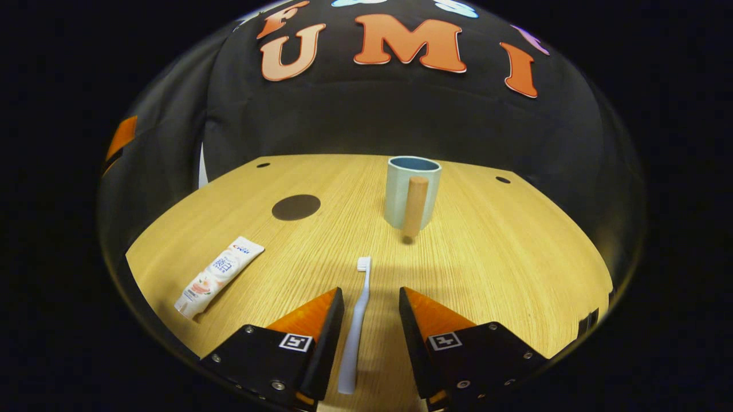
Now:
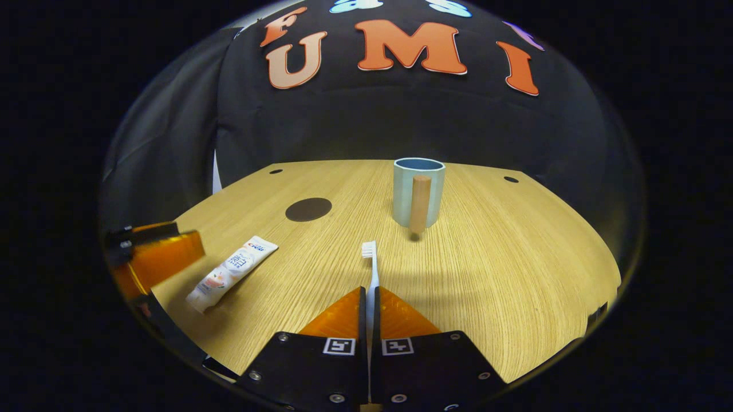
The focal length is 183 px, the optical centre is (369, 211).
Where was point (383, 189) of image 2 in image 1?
[374, 186]
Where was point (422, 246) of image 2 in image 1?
[416, 250]
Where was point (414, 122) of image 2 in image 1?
[407, 118]
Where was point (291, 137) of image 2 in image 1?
[280, 130]
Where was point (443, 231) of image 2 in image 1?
[436, 233]
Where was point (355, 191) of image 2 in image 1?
[344, 189]
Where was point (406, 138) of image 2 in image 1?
[398, 135]
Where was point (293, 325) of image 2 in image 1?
hidden
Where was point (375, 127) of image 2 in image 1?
[367, 122]
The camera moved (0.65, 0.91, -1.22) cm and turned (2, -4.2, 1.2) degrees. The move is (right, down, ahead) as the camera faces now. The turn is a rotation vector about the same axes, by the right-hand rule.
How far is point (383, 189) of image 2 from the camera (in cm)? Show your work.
Same point in image 1: (374, 186)
Lens distortion: small
Without the rotation = (374, 186) rotated by (-2, 4.2, -1.2) degrees = (387, 192)
Disparity in x = 387 − 383 = 4 px, too small to triangulate
Estimated depth ≈ 39.6 cm
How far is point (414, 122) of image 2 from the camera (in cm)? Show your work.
Same point in image 1: (407, 118)
Lens distortion: too large to triangulate
Estimated depth ≈ 51.3 cm
